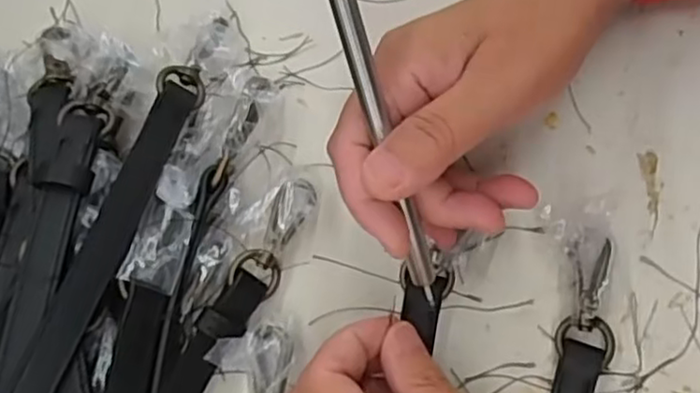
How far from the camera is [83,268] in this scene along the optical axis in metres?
0.273

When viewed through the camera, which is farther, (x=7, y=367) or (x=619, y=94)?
(x=619, y=94)

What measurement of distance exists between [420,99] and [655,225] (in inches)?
4.98

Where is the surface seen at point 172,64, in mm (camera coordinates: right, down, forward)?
(-83, -63, 319)

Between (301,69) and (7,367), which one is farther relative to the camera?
(301,69)

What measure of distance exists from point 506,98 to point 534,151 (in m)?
0.078

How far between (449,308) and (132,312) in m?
0.130

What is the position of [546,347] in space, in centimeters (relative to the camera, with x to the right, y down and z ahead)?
(8.3, 6.3, 28.4)

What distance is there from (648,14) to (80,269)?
0.906ft

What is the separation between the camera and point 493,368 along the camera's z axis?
0.285 meters

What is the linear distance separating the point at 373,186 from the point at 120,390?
5.22 inches

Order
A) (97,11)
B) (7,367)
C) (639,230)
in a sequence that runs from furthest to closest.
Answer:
(97,11)
(639,230)
(7,367)

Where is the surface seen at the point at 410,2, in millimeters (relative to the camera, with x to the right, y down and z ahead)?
(31, -99, 335)

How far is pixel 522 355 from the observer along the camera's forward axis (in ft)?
0.935

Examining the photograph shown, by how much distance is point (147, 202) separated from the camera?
0.957 ft

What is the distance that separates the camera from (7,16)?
36.0cm

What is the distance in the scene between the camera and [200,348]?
0.931ft

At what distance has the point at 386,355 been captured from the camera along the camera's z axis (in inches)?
10.09

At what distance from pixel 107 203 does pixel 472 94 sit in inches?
6.24

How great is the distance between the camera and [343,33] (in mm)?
221

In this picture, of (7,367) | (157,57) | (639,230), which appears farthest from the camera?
(157,57)

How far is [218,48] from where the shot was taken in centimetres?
31.5

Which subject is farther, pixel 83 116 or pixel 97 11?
pixel 97 11
